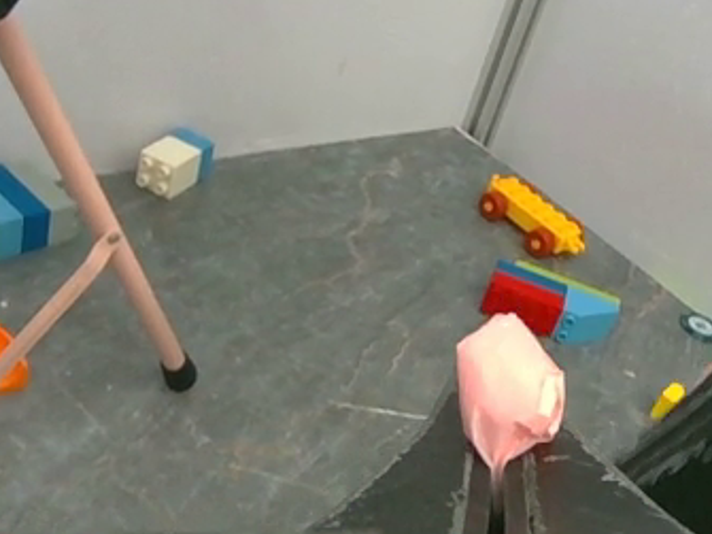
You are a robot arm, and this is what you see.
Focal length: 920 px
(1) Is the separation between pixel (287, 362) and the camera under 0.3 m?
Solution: No
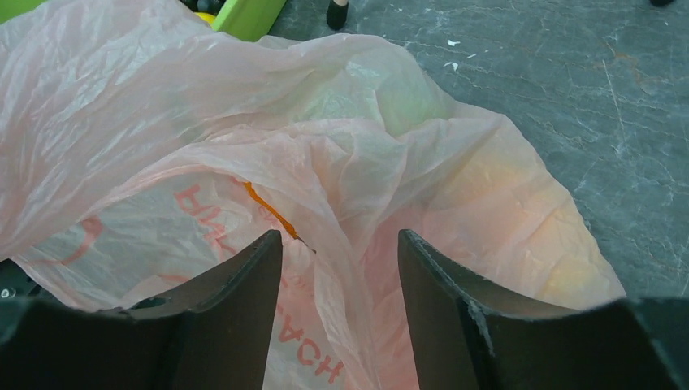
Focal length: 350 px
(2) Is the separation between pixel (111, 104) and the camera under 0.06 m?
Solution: No
